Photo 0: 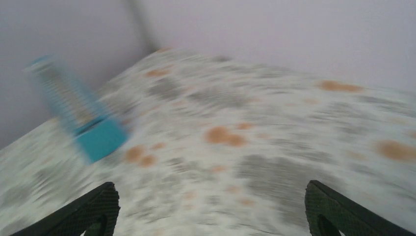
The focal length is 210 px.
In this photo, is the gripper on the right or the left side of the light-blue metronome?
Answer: right
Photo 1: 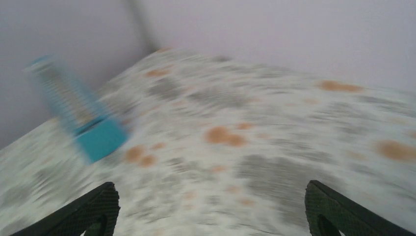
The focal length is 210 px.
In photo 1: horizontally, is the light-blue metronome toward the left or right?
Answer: left
